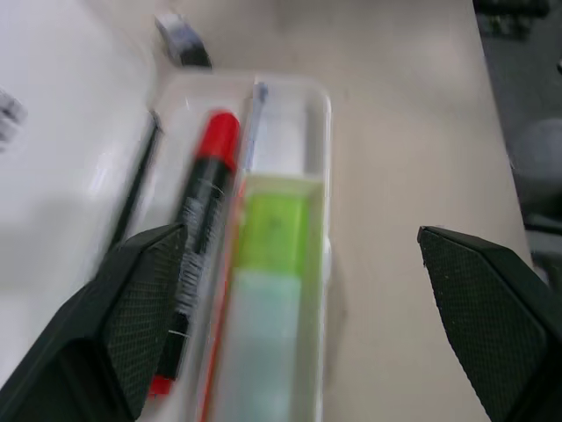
Q1. Check whether the distance from the camera to pixel (442, 287) exceeds 0.06 m. Format: JSON
A1. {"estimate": true}

Q2. How far does the camera sit from pixel (194, 388)? Answer in m. Round it. Format: JSON
A2. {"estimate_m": 0.12}

Q3. Find the depth of pixel (204, 367). Answer in m. Round it. Format: JSON
A3. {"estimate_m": 0.12}

Q4. What is the distance between the camera and pixel (352, 296)? Answer in m. Round it. Format: JSON
A4. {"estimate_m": 0.13}

Q5. For this photo, is pixel (179, 145) or pixel (355, 325) closer to the camera? Format: JSON
A5. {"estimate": "pixel (355, 325)"}

